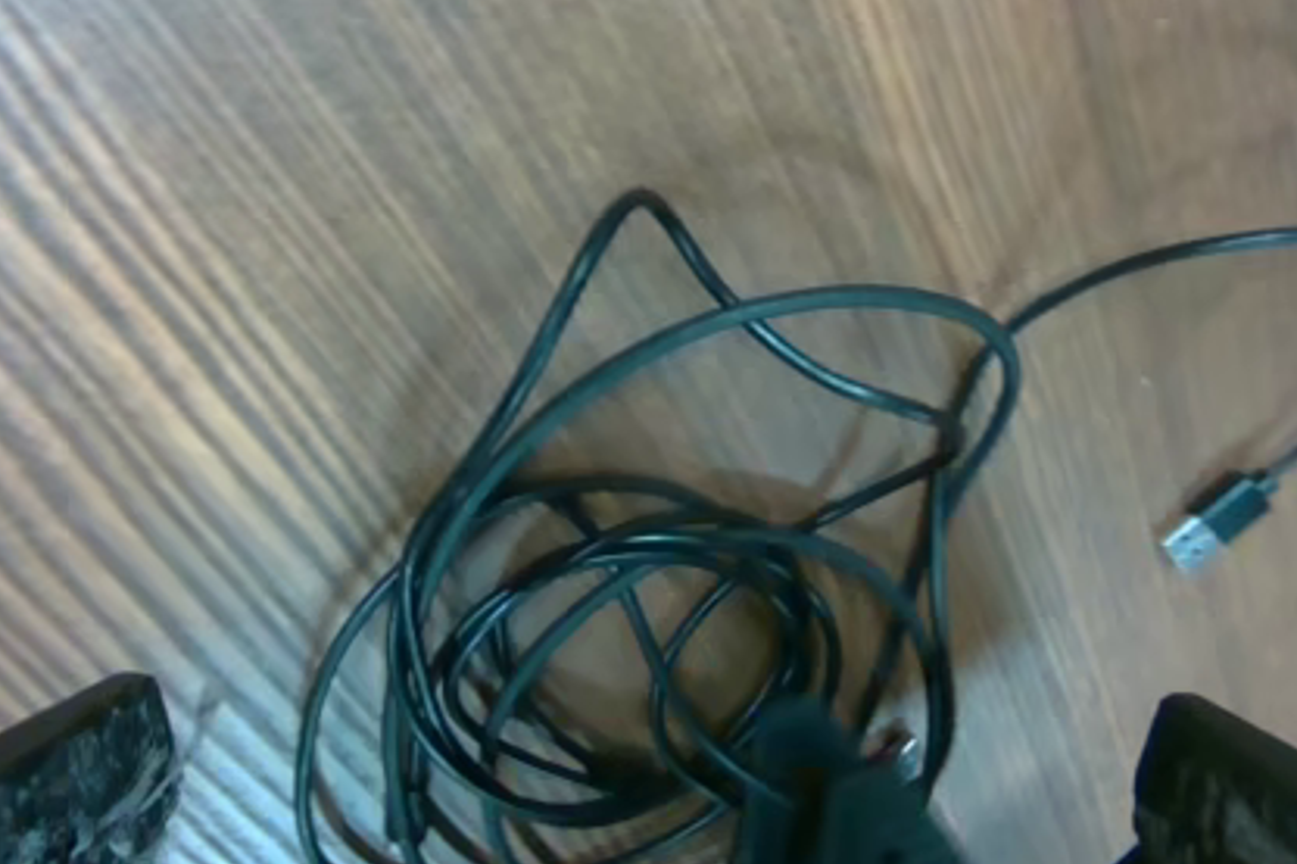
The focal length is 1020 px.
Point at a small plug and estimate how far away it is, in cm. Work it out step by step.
Position in the image: (1233, 503)
Endpoints: (1169, 556), (1262, 477)
Size in pixels = sqrt((1262 - 1169)**2 + (556 - 477)**2) = 122 px
True size ~ 3.3 cm
Depth = focal length * true size / size in pixels = 1020 * 3.3 / 122 = 27.6 cm
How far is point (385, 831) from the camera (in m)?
0.240
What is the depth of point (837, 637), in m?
0.257
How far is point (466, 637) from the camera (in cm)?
22.0
